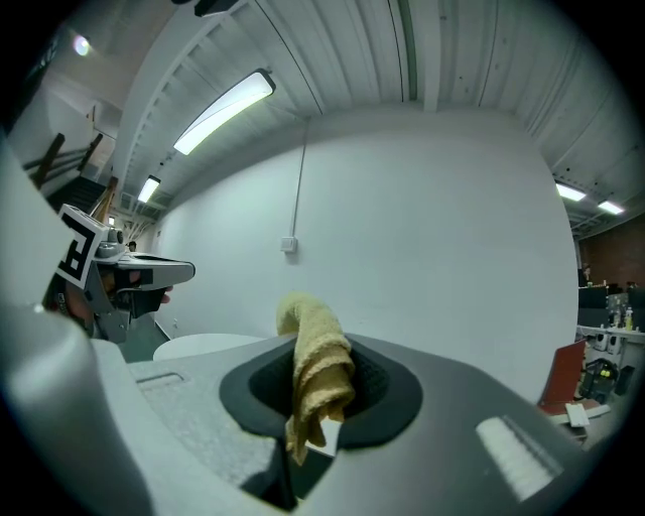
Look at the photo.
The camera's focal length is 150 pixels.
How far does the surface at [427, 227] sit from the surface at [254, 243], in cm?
104.0
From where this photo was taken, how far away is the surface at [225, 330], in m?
0.981
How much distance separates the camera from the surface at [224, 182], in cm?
133.0
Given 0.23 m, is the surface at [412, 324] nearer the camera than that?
no
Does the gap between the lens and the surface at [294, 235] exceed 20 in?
yes
